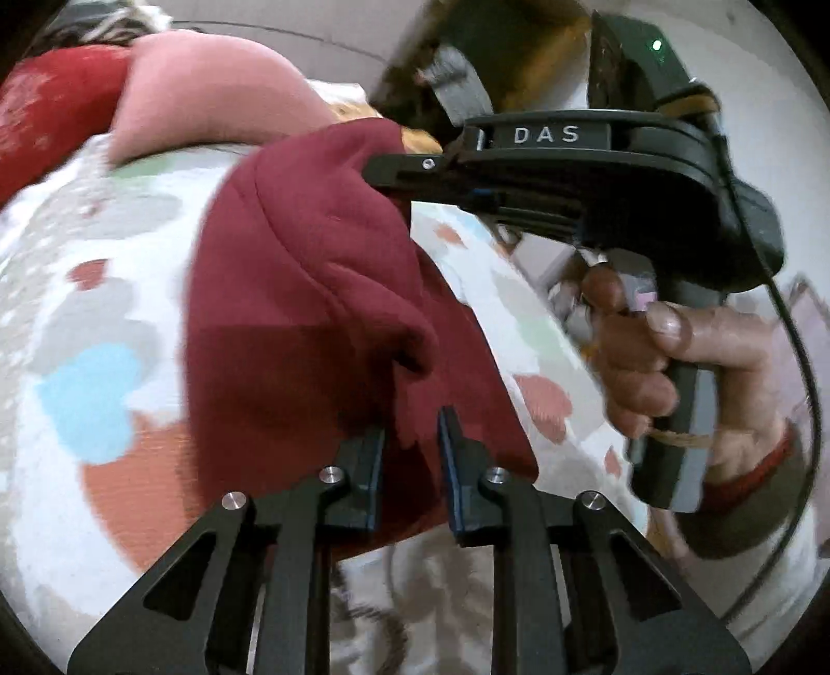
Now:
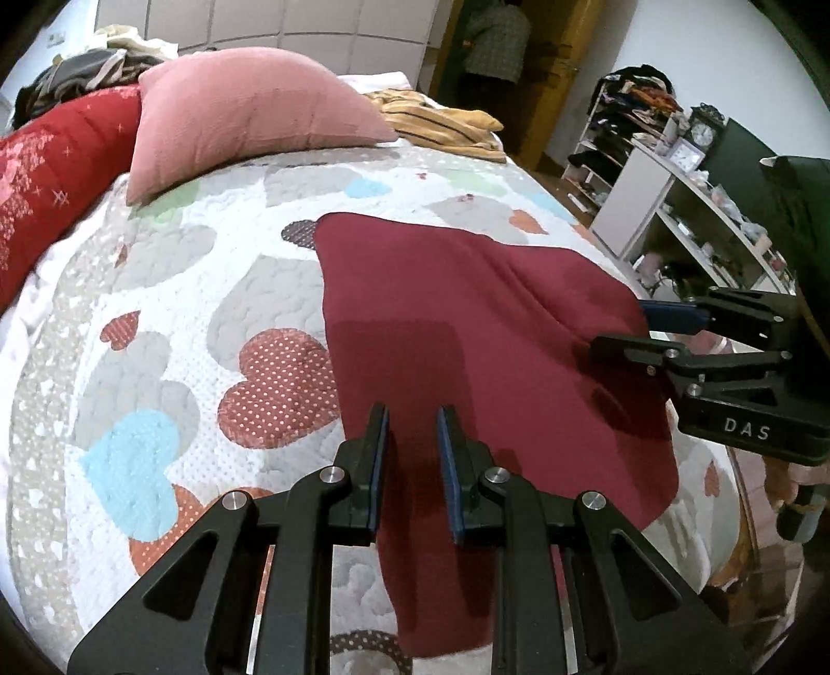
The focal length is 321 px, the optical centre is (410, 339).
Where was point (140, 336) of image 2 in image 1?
[108, 280]
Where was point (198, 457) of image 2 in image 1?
[156, 387]
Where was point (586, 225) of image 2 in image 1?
[509, 252]
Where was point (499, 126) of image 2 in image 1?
[440, 151]
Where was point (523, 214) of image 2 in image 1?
[448, 229]
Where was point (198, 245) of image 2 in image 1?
[168, 212]
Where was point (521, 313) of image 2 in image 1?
[438, 292]
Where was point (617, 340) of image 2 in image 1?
moved
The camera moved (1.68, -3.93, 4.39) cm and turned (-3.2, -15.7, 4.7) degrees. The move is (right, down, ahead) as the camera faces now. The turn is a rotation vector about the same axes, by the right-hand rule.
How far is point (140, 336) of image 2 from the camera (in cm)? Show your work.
Same point in image 1: (108, 280)
Lens distortion: too large to triangulate
Depth ≈ 19.0 cm
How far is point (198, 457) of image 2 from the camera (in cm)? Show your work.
Same point in image 1: (156, 387)
Lens distortion: too large to triangulate
Depth ≈ 15.3 cm
